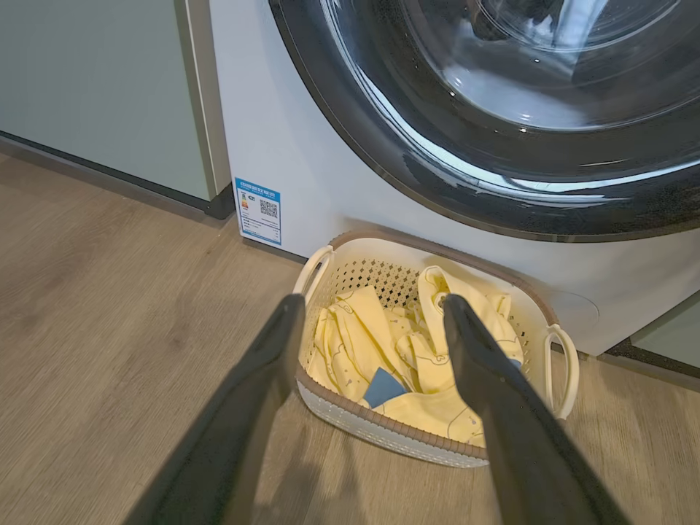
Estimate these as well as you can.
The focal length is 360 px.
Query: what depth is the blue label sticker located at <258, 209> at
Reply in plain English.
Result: Roughly 0.528m.
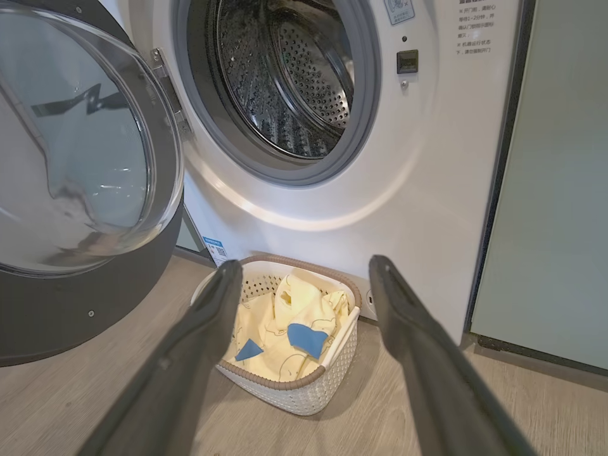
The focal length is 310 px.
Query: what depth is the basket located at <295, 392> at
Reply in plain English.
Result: Roughly 0.416m.
